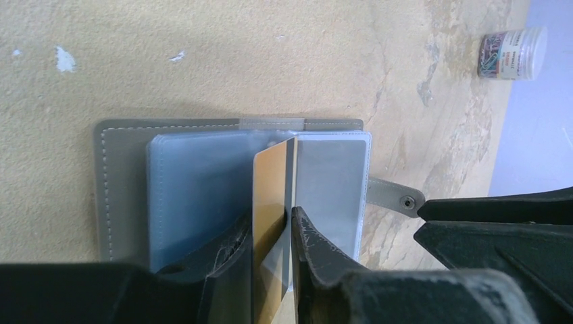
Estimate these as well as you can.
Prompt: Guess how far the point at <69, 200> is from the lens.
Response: 98 millimetres

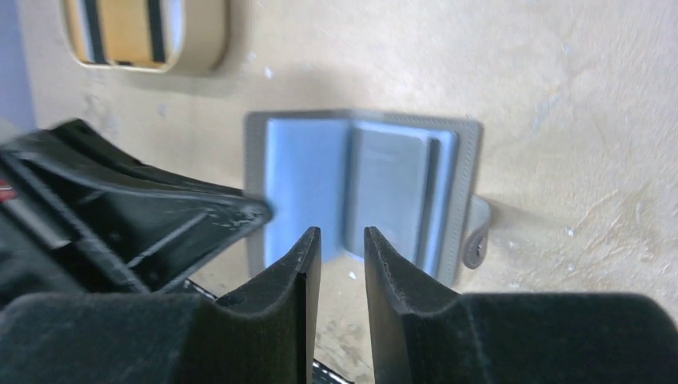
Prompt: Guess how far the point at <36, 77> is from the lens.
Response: 492 millimetres

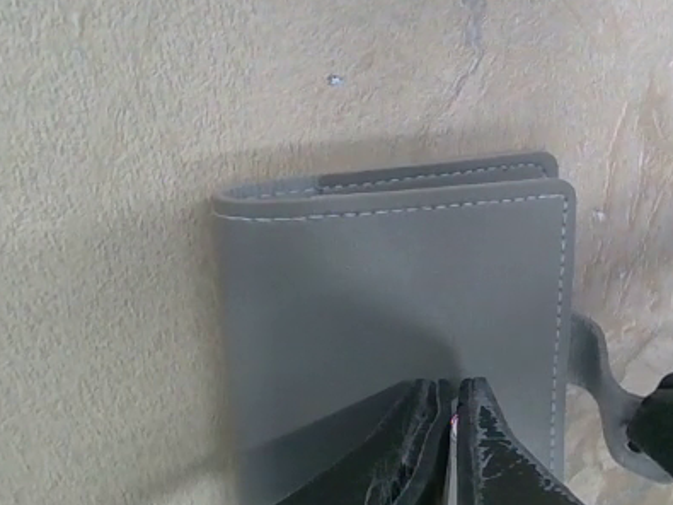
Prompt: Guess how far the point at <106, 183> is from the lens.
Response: 137 millimetres

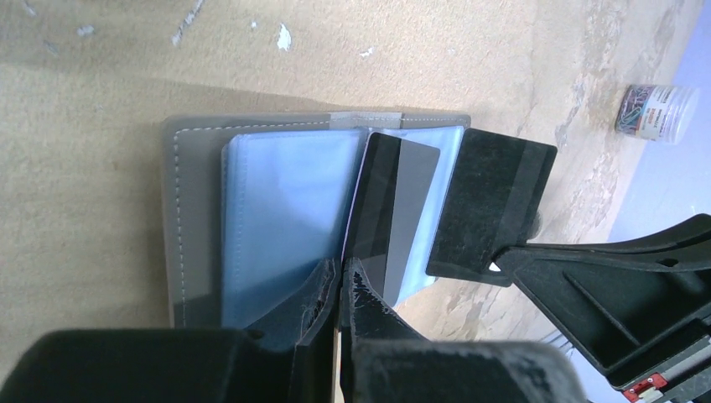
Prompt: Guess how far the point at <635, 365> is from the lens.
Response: 181 millimetres

